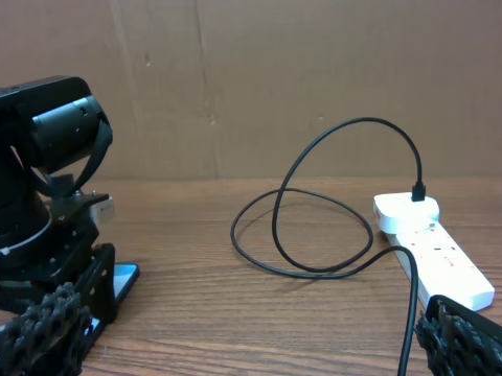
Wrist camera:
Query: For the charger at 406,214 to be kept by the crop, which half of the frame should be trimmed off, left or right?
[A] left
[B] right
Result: A
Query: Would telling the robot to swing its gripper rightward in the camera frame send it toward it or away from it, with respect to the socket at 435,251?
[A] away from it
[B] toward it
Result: B
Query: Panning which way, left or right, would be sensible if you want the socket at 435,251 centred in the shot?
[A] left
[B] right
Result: B
